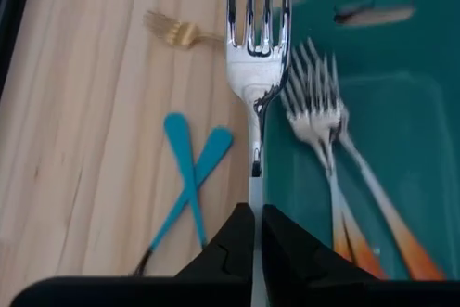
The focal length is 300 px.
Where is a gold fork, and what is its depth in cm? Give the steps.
Position in the image: (181, 33)
Edges: (178, 47), (185, 22)
Span in the image = √((185 - 178)² + (47 - 22)²) = 26 px
Actual span ≈ 2.5 cm
Depth = focal length × actual span / span in the image = 300 × 2.5 / 26 = 28.8 cm
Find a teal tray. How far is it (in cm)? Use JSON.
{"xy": [434, 68], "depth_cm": 21.1}
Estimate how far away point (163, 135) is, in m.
0.261
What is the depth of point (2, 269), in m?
0.264
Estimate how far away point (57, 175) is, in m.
0.273
